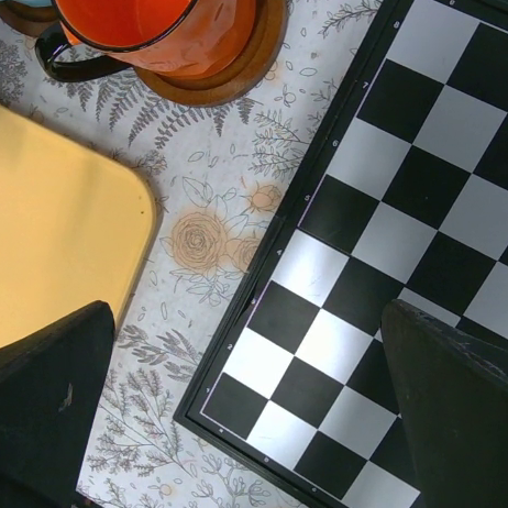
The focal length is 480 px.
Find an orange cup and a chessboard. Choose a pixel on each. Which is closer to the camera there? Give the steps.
Orange cup: pixel (162, 44), depth ~ 22.0 cm
Chessboard: pixel (499, 198), depth ~ 25.5 cm
Comparison: 22.0 < 25.5
Closer: orange cup
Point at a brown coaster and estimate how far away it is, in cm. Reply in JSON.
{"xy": [223, 87], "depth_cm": 29.8}
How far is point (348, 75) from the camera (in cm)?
26.9
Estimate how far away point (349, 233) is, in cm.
28.0
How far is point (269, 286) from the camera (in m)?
0.30
